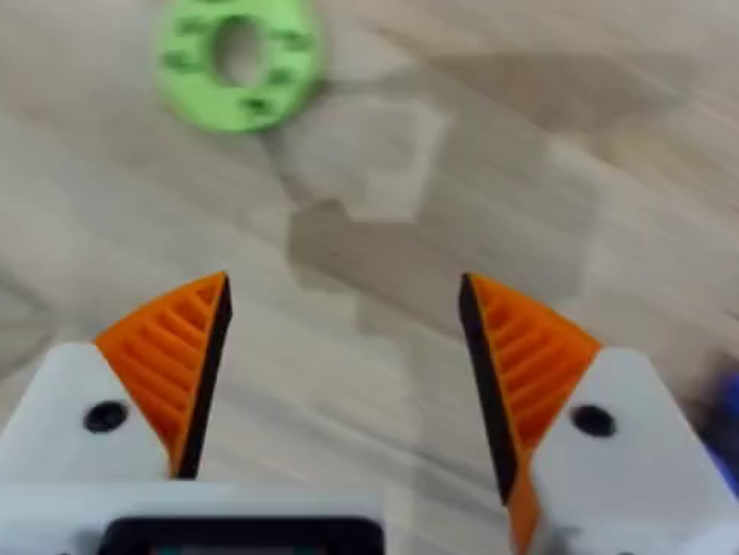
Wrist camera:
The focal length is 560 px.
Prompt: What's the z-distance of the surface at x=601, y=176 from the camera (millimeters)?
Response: Estimated at 342 mm.

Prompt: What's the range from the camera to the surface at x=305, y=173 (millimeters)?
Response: About 345 mm.

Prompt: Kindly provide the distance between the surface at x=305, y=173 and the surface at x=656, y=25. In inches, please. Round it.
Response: approx 8 in

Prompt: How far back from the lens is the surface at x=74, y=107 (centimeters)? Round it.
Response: Estimated at 34 cm.

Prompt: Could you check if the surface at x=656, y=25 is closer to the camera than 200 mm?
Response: no

